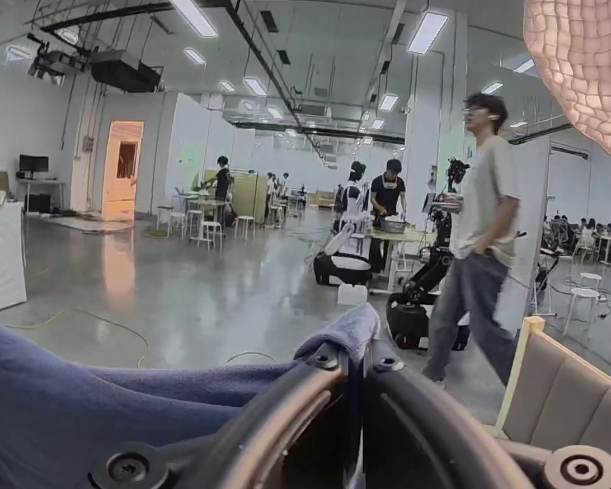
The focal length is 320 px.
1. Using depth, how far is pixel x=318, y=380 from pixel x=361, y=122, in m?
7.41 m.
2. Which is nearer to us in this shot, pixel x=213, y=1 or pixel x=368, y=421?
Pixel x=368, y=421.
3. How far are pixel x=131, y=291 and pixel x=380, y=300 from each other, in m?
2.69 m.
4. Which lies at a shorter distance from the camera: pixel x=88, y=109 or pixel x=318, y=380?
Pixel x=318, y=380.
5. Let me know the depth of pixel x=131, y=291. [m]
3.06 m.
